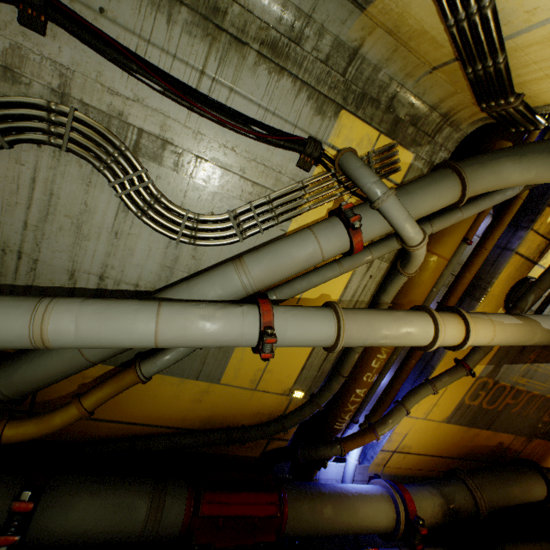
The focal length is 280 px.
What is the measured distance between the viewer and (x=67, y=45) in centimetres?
271

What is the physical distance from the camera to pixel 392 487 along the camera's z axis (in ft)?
18.2

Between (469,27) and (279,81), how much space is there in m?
1.85

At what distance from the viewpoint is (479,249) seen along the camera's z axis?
16.6 ft

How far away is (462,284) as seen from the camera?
519 cm

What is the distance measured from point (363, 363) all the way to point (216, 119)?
14.7ft

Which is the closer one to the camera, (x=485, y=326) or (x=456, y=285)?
(x=485, y=326)

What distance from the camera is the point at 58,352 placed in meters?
3.10

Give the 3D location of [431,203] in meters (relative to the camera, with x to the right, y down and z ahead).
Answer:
(1.99, -0.91, 3.48)

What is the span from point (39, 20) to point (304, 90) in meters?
2.68

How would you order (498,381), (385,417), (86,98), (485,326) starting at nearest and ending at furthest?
(86,98)
(485,326)
(385,417)
(498,381)

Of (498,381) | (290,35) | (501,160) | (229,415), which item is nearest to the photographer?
(290,35)

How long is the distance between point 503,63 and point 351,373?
4.60 metres

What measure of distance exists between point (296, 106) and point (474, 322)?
12.4 feet

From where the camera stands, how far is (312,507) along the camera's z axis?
4.65 metres

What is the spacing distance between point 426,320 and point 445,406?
414 cm

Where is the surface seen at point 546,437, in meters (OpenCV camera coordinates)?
(8.05, 4.82, 8.14)

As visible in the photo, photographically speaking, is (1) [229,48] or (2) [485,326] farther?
(2) [485,326]

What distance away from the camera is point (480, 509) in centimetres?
572

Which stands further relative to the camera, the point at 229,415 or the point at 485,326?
the point at 229,415

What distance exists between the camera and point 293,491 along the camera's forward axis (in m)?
4.70

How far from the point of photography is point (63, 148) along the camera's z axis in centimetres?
292

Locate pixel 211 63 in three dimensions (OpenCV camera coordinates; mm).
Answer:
(-697, -2338, 3035)
